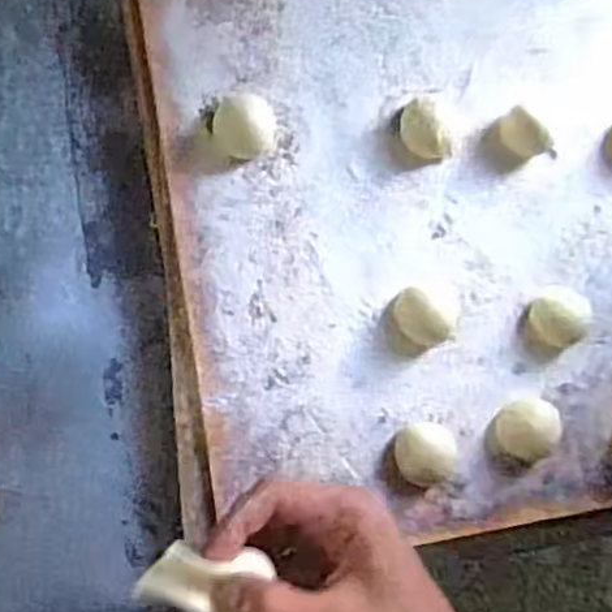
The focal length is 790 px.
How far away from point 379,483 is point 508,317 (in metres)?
0.130

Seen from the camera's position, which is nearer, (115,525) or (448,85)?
(115,525)

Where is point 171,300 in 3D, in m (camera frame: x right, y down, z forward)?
(-0.079, -0.003, 0.454)

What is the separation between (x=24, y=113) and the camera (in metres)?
0.446

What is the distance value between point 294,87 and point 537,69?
158 mm

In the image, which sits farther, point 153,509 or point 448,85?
point 448,85

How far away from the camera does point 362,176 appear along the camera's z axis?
1.607 ft

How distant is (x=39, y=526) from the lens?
439mm

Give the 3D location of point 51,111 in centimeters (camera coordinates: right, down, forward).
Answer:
(-15.1, -11.6, 45.1)

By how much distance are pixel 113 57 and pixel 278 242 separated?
15.0 centimetres

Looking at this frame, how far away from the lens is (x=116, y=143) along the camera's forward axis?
0.465 m

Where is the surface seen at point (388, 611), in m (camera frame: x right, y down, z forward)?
(0.033, 0.131, 0.348)

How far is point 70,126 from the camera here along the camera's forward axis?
0.455m

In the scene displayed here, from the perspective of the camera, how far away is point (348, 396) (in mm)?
475

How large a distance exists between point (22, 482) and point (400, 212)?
27.7 cm

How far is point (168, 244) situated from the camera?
45.7 cm

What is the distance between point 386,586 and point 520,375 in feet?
0.678

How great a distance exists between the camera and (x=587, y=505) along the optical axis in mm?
537

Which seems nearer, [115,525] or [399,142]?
[115,525]

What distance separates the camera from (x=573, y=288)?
530 millimetres

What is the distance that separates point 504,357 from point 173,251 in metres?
0.212
